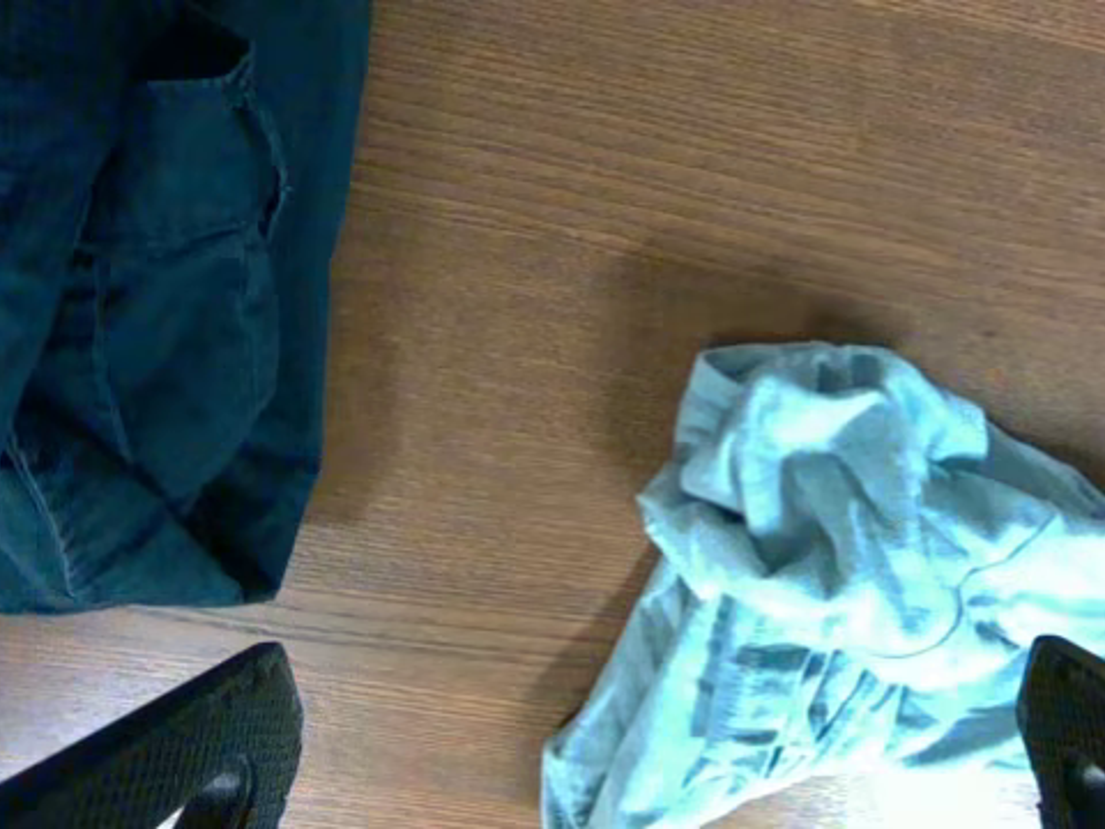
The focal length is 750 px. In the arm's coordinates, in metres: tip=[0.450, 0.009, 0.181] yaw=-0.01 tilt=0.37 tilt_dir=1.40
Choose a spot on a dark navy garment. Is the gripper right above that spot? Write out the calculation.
Dark navy garment: pixel (143, 123)
Where the gripper would land: (631, 459)
Offset right in the picture ≈ -0.125 m
Offset up in the picture ≈ 0.098 m
Picture right, in the arm's axes = (cos(yaw), sin(yaw)) = (cos(-0.01), sin(-0.01)) = (1.000, -0.010)
Picture up, in the arm's axes = (-sin(yaw), cos(yaw)) = (0.010, 1.000)
Move = offset right × picture right + offset up × picture up = -0.125 × (1.000, -0.010) + 0.098 × (0.010, 1.000) = (-0.124, 0.099) m
New position = tip + move = (0.450, 0.009) + (-0.124, 0.099) = (0.326, 0.108) m
Distance to move = √((-0.124)² + 0.099²) = 0.159 m
Lined up (within 0.02 m)? 0.159 ≥ 0.02, so no
